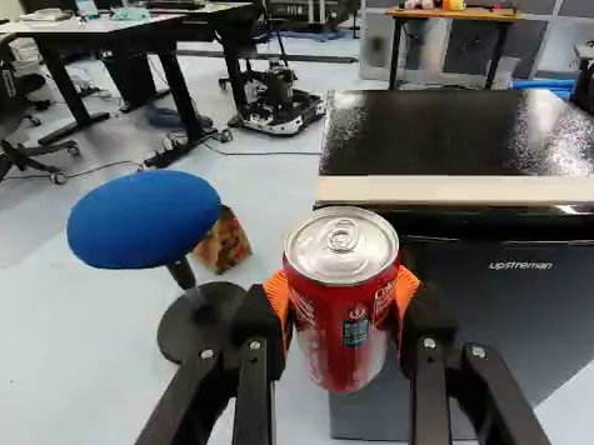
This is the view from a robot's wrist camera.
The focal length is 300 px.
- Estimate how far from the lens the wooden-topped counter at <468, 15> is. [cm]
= 205.9
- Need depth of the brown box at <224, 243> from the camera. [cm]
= 123.7
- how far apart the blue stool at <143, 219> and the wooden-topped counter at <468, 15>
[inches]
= 102.8
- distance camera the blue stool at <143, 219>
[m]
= 0.678
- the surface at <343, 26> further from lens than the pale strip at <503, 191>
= yep
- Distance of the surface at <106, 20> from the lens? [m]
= 1.595
